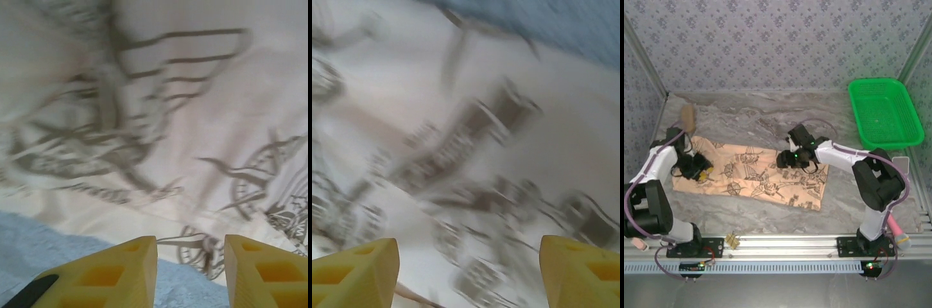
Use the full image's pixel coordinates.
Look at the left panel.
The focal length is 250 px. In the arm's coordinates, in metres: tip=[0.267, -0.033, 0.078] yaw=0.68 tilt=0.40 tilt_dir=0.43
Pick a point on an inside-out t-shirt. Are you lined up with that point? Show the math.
Inside-out t-shirt: pixel (234, 128)
Spot straight below the gripper: (144, 157)
Error right in the picture ≈ 0.059 m
Error up in the picture ≈ 0.009 m
Picture right, in the arm's axes = (cos(yaw), sin(yaw)) = (cos(0.68), sin(0.68)) = (0.778, 0.629)
Picture up, in the arm's axes = (-sin(yaw), cos(yaw)) = (-0.629, 0.778)
Move = error right × picture right + error up × picture up = 0.059 × (0.778, 0.629) + 0.009 × (-0.629, 0.778) = (0.040, 0.044) m
Target = tip + move = (0.267, -0.033) + (0.040, 0.044) = (0.307, 0.011) m
Length of the move = √(0.040² + 0.044²) = 0.059 m
Lined up (within 0.02 m)? 0.059 ≥ 0.02, so no
